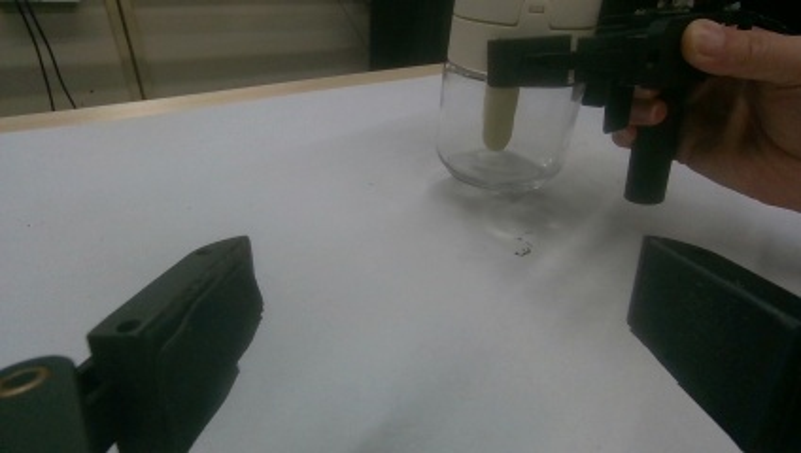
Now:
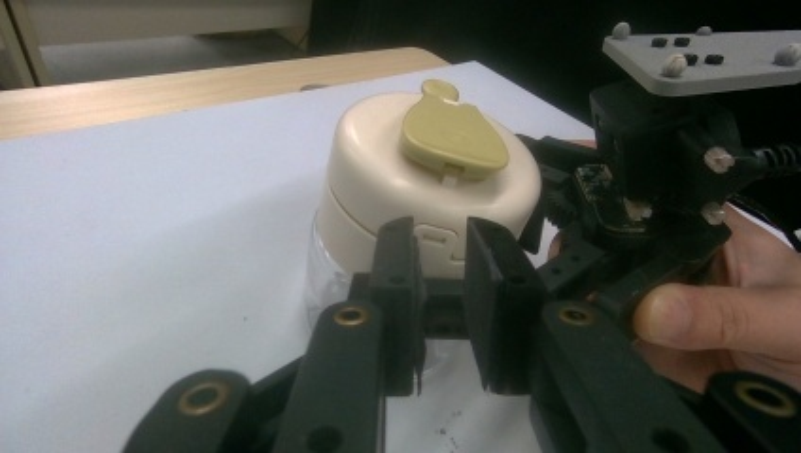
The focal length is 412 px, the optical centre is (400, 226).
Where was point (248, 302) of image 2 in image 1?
[371, 178]
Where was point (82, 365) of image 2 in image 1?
[276, 199]
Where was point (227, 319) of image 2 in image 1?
[359, 185]
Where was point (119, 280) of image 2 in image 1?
[287, 166]
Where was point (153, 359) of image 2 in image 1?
[318, 198]
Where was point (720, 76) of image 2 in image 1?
out of view
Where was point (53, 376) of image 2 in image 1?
[262, 202]
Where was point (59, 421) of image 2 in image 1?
[271, 219]
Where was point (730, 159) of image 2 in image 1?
out of view
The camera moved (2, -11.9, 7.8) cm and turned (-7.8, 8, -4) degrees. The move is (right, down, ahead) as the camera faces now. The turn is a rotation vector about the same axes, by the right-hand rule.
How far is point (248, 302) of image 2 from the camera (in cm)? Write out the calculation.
Match in image 1: (371, 178)
Lens distortion: small
Without the rotation = (371, 178) rotated by (7.8, -8, 4) degrees = (316, 114)
Shift in y = 114 − 302 = -188 px
Pixels from centre = 114 − 226 = -112 px
Depth = (focal length × move down − pixels from centre × move ahead) ÷ shift = (412 × (-11.9) − (-112) × 7.8) ÷ (-188) = (-4902.8 − (-873.6)) ÷ (-188) = -4029.2 ÷ (-188) = 21.4 cm
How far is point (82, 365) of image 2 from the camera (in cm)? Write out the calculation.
Match in image 1: (276, 199)
Lens distortion: small
Without the rotation = (276, 199) rotated by (7.8, -8, 4) degrees = (211, 127)
Shift in y = 127 − 365 = -238 px
Pixels from centre = 127 − 226 = -99 px
Depth = (focal length × move down − pixels from centre × move ahead) ÷ shift = (412 × (-11.9) − (-99) × 7.8) ÷ (-238) = (-4902.8 − (-772.2)) ÷ (-238) = -4130.6 ÷ (-238) = 17.4 cm
